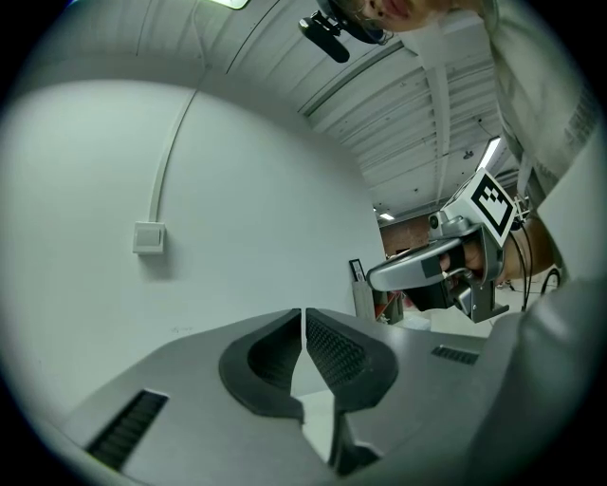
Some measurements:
Operator: How much more remote from the camera is the spot at <429, 171> than the spot at <262, 283>?
Robot: Approx. 1.68 metres
Operator: I need the actual distance from the spot at <194, 272> to the spot at <262, 283>, not the on-screen one.
Robot: Approx. 0.23 metres
Operator: Estimate the distance from the camera to the spot at <194, 272>.
Robot: Approx. 0.37 metres
Operator: Which lies at a shorter distance from the camera: the spot at <368, 226> or the spot at <414, 147>?
Robot: The spot at <368, 226>
Operator: For this image, is the camera closer to the spot at <377, 149> or not, when compared with the spot at <294, 203>?
Robot: No
Operator: I'm wondering how far the spot at <368, 226> is from the spot at <414, 147>.
Robot: Approx. 1.63 metres
